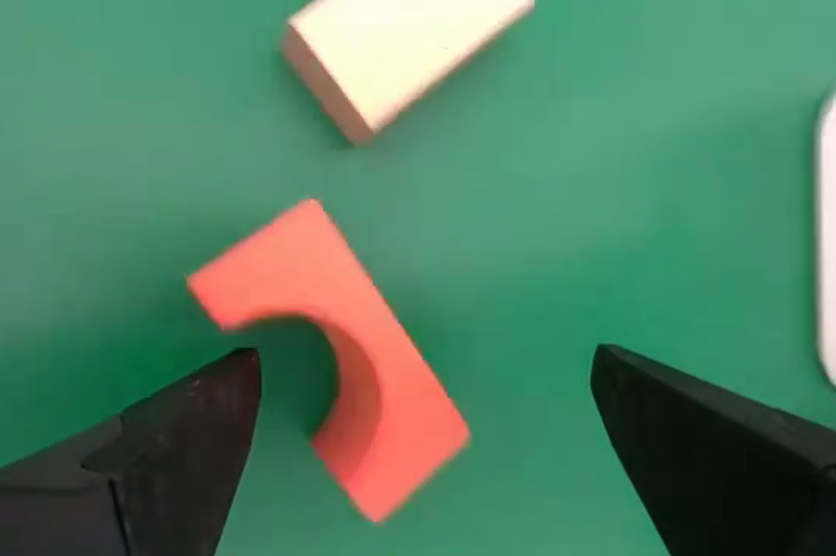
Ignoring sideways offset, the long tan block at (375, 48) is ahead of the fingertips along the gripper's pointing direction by three centimetres.
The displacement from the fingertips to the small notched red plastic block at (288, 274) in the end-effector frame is three centimetres left, two centimetres up and one centimetre back.
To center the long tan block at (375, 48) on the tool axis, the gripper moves one centimetre left and seven centimetres up.
